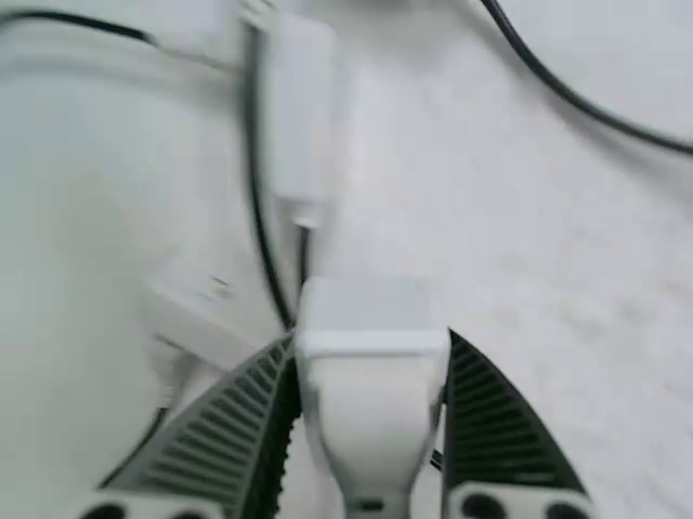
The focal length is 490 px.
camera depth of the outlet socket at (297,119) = 14.4 cm
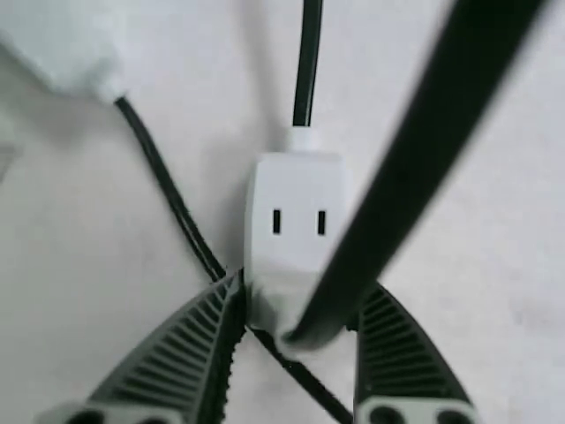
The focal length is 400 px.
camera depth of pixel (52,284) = 13.7 cm
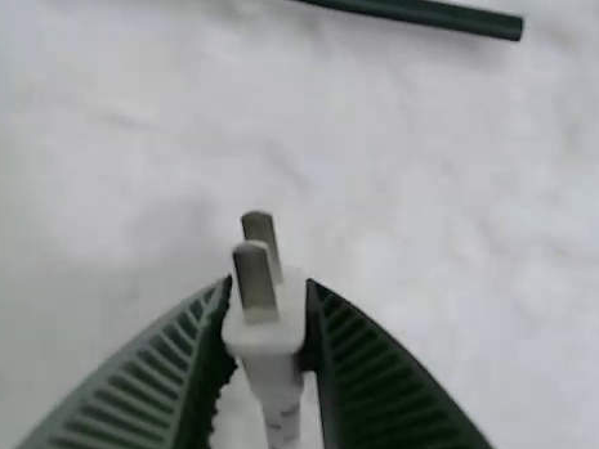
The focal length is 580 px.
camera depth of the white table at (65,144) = 13.2 cm
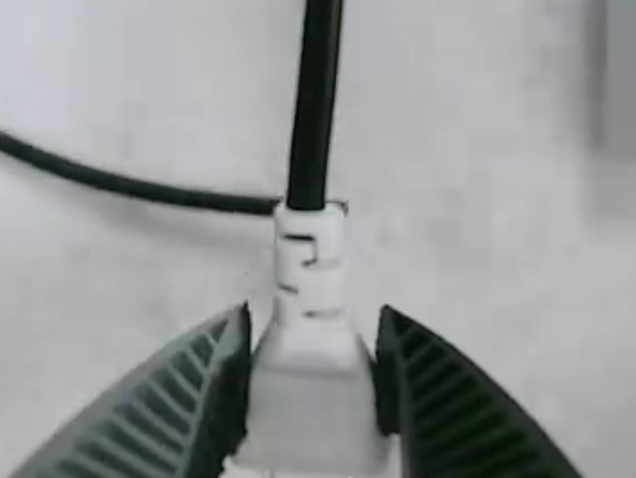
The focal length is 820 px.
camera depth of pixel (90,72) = 17.2 cm
